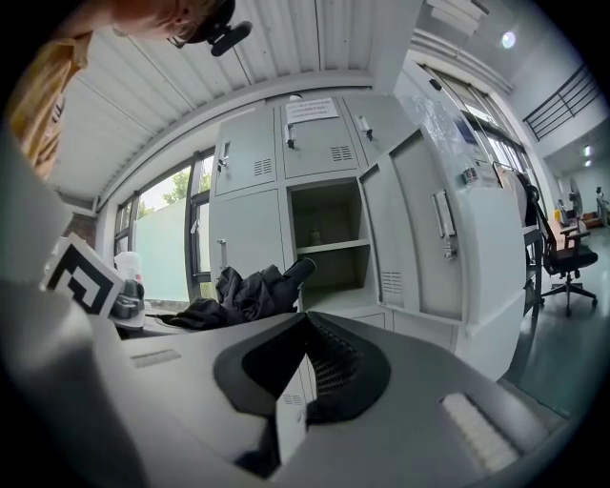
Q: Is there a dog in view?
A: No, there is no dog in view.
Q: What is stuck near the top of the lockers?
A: A white paper sign with writing.
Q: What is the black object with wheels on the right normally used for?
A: It is a chair, normally used for sitting on.
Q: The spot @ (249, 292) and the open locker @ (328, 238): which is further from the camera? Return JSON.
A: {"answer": "open locker"}
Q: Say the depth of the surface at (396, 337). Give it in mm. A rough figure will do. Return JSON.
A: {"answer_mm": 62}
